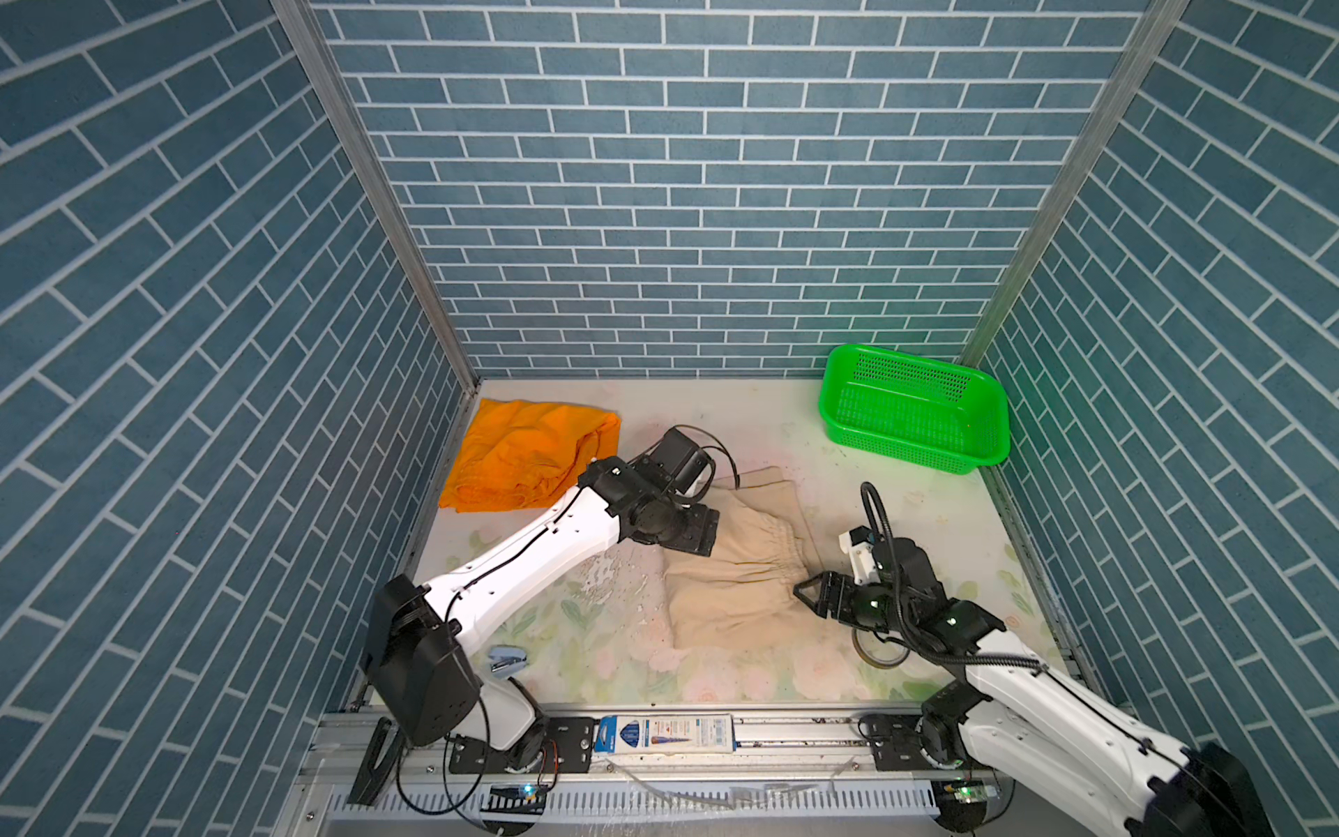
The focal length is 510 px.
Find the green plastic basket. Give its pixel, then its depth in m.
(929, 414), 1.180 m
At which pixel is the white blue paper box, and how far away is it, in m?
(614, 734), 0.753 m
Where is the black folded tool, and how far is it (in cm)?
(370, 781), 70.4 cm
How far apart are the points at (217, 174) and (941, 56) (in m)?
0.986
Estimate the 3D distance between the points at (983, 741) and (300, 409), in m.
1.002
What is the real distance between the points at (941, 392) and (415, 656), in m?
1.130
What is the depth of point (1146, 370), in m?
0.755
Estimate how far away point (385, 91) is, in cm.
81.2
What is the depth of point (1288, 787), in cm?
58.5
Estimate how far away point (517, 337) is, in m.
1.196
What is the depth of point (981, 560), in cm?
95.5
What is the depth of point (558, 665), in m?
0.832
